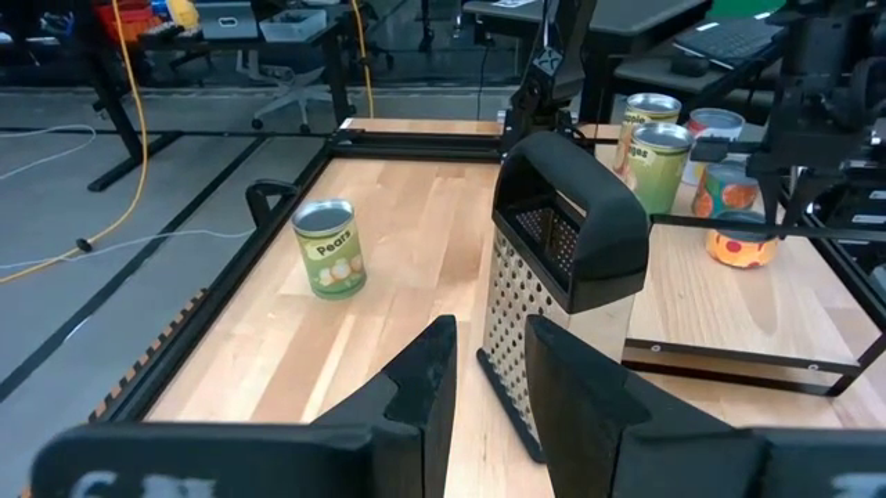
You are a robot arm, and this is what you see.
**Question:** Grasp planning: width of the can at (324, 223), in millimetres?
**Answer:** My estimate is 59 mm.

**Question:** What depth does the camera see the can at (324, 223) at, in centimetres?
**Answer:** About 48.0 cm from the camera.

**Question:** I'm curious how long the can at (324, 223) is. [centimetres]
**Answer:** Probably 11.3 cm.

